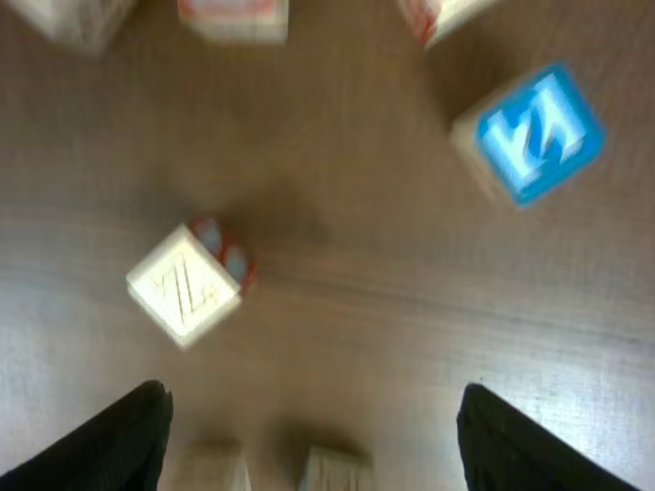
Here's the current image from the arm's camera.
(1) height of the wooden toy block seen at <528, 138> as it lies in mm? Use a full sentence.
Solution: In this pose, the height of the wooden toy block seen at <528, 138> is 32 millimeters.
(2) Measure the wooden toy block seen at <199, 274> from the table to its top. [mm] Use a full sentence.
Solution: In this pose, the height of the wooden toy block seen at <199, 274> is 31 millimeters.
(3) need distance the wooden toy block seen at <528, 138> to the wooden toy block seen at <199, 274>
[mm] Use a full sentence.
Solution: The wooden toy block seen at <528, 138> and the wooden toy block seen at <199, 274> sit about 113 millimeters from each other.
